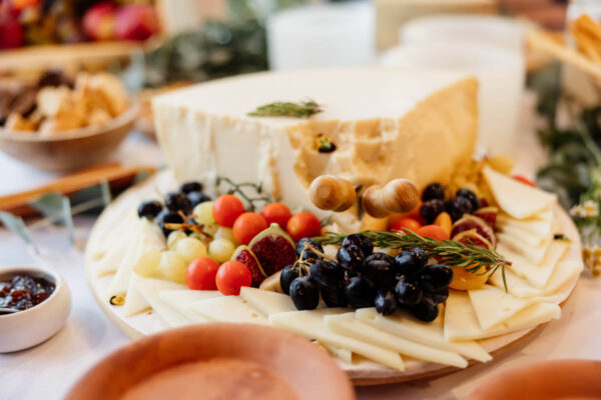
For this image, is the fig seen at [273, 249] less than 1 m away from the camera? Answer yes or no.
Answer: yes
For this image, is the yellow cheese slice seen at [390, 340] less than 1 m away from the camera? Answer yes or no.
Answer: yes
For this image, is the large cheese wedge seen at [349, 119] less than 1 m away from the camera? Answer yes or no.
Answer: yes
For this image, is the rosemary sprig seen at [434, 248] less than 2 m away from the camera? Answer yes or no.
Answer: yes
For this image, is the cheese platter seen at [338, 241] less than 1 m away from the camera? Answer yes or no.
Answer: yes
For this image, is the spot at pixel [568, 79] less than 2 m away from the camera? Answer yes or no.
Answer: yes
